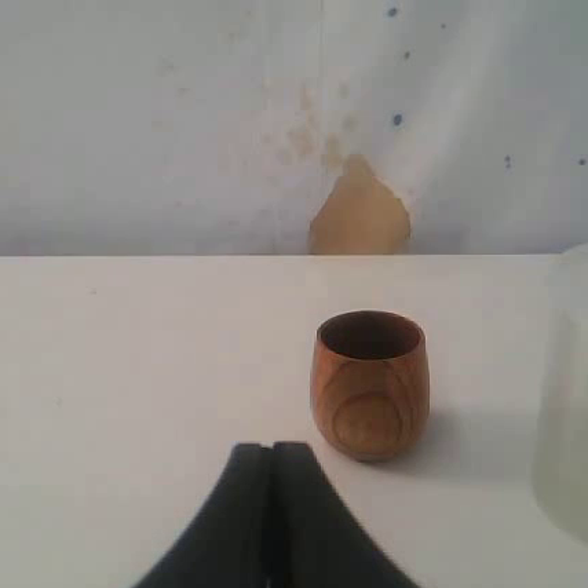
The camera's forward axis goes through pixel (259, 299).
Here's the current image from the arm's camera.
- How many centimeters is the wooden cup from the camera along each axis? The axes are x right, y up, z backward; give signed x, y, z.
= (6.4, -4.2, -39.4)
